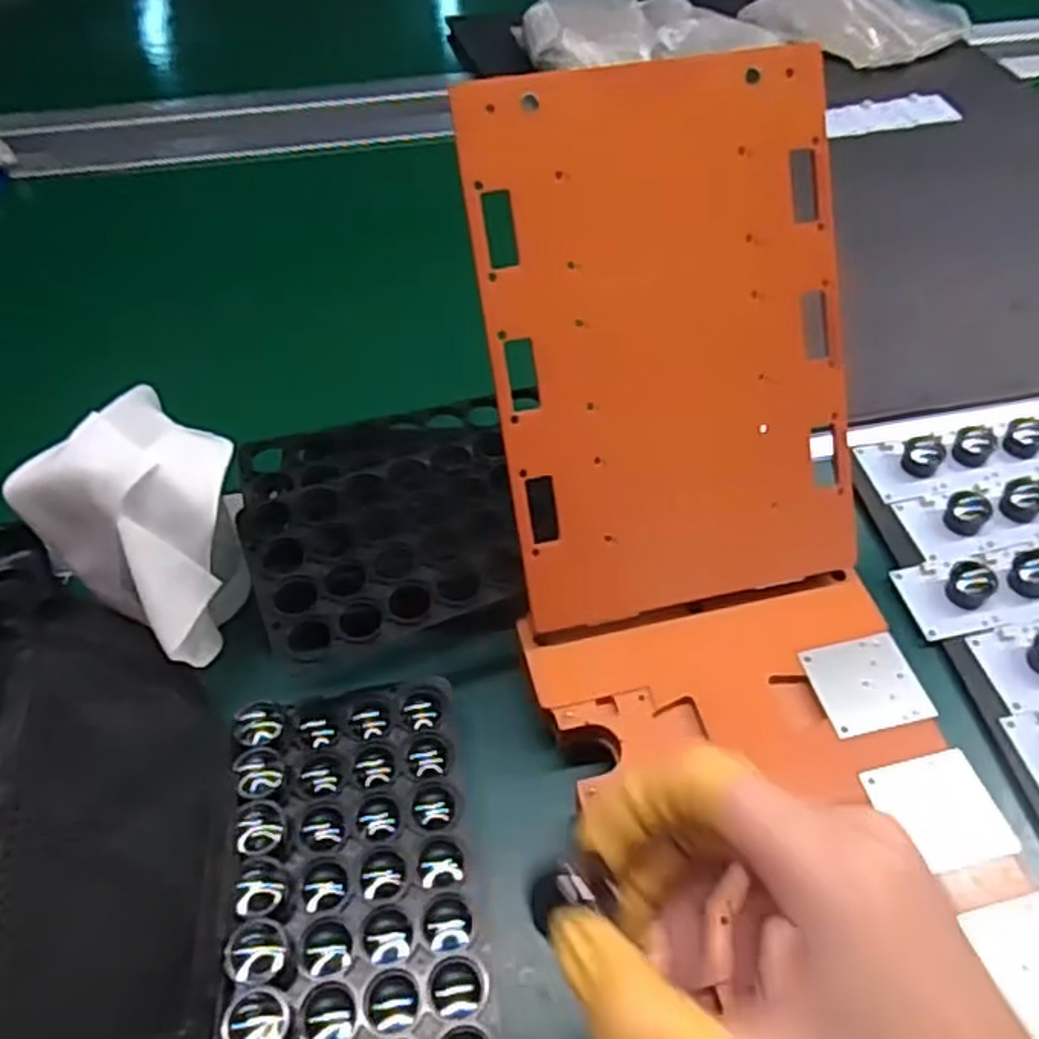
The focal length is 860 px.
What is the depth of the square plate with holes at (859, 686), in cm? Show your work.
Edges: (799, 654), (937, 715)
Physical span ~ 6.8 cm
Span in pixels = sqrt((937 - 799)**2 + (715 - 654)**2) = 151 px
Distance = focal length * physical span / span in pixels = 860 * 6.8 / 151 = 38.7 cm
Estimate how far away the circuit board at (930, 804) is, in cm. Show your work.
Edges: (859, 776), (1020, 851)
Physical span ~ 7.3 cm
Span in pixels = sqrt((1020 - 859)**2 + (851 - 776)**2) = 178 px
Distance = focal length * physical span / span in pixels = 860 * 7.3 / 178 = 35.3 cm
